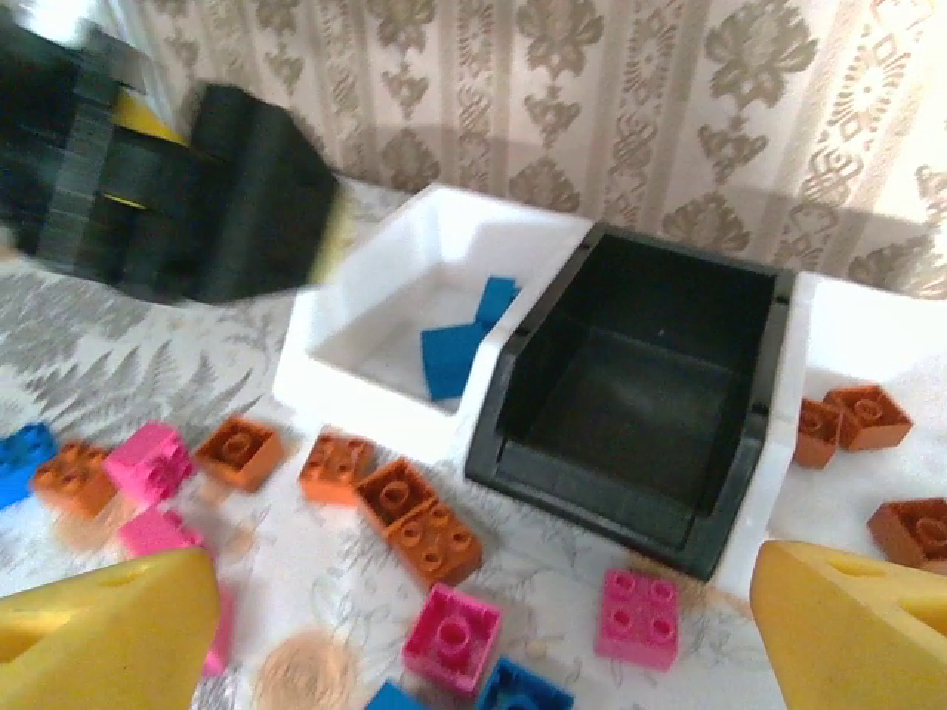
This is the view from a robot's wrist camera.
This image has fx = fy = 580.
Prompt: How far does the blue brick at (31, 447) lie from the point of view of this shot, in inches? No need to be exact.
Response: The camera is 12 inches from the blue brick at (31, 447).

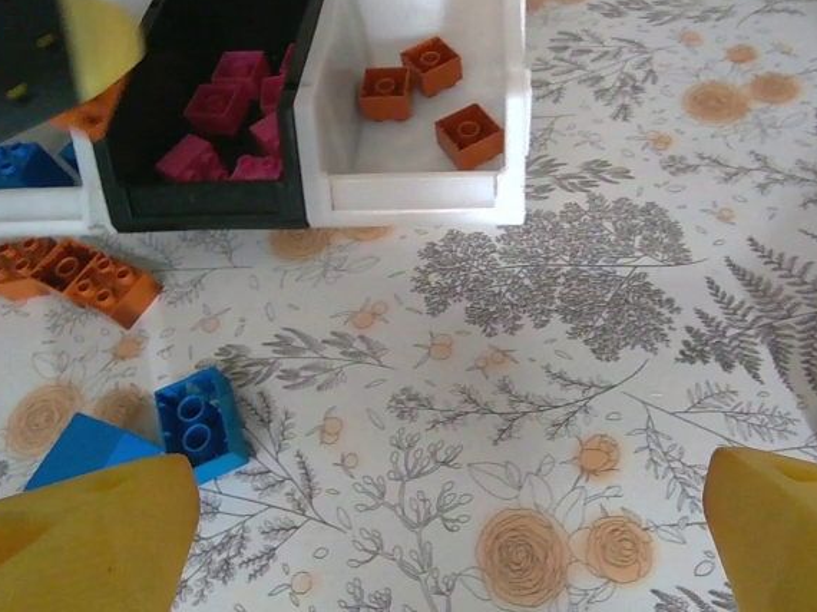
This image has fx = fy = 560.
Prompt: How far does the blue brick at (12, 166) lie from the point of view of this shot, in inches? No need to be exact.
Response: The camera is 14 inches from the blue brick at (12, 166).

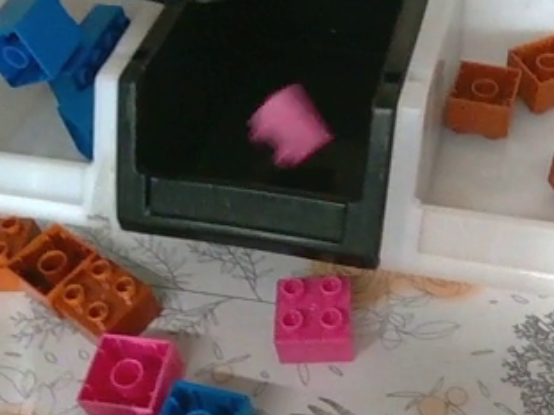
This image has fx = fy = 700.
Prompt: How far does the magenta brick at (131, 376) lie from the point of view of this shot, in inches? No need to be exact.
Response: The camera is 11 inches from the magenta brick at (131, 376).

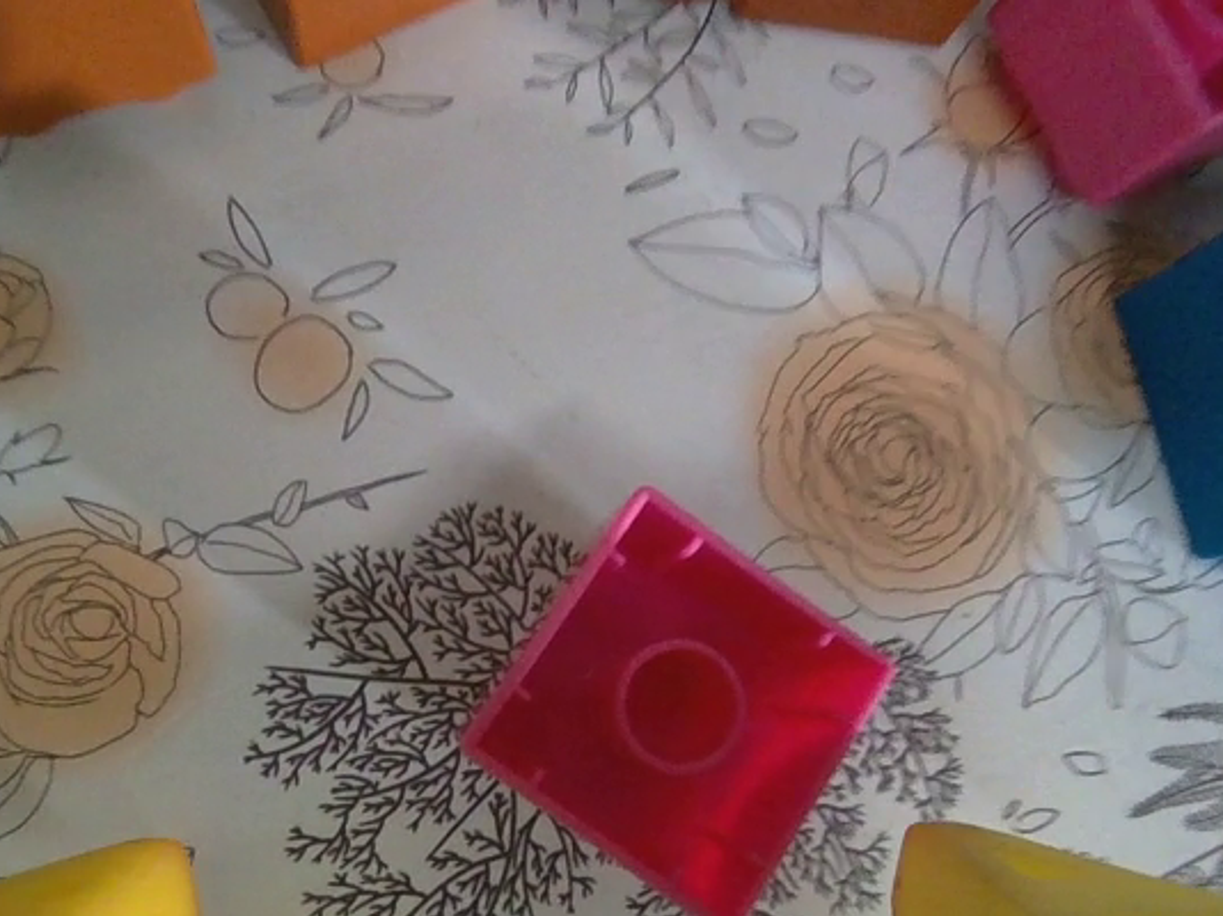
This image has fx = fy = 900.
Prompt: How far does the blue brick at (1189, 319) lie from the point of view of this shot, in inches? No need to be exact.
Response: The camera is 4 inches from the blue brick at (1189, 319).

